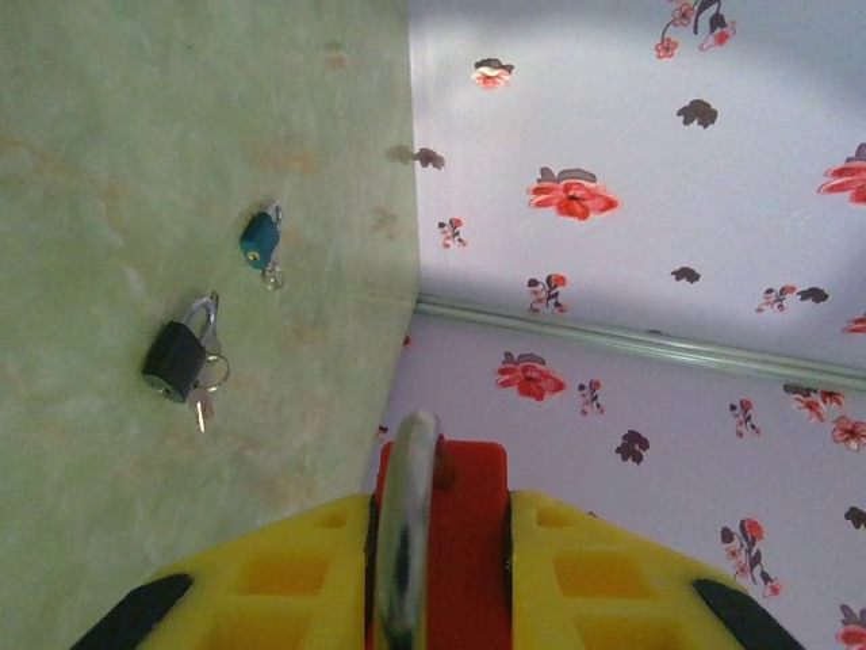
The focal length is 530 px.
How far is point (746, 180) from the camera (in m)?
0.632
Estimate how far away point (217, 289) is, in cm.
28.9
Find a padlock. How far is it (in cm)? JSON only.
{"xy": [176, 359], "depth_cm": 24.3}
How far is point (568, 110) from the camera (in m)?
0.606
